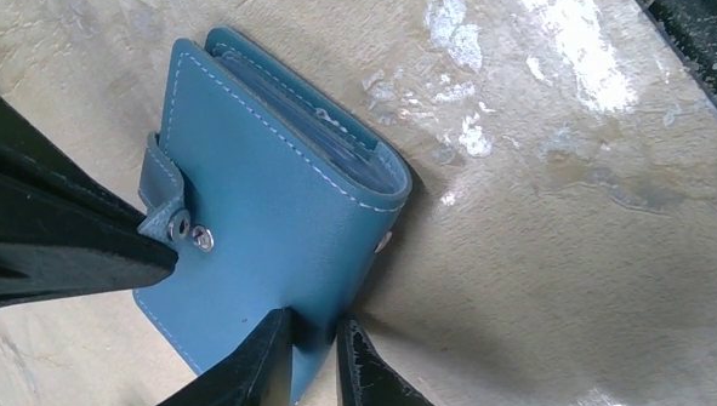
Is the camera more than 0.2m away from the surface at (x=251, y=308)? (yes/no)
no
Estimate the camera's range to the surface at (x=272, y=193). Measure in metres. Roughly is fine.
roughly 0.13m
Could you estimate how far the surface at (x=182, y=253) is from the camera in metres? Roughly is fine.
roughly 0.16m
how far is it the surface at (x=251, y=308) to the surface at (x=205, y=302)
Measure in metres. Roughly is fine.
roughly 0.02m
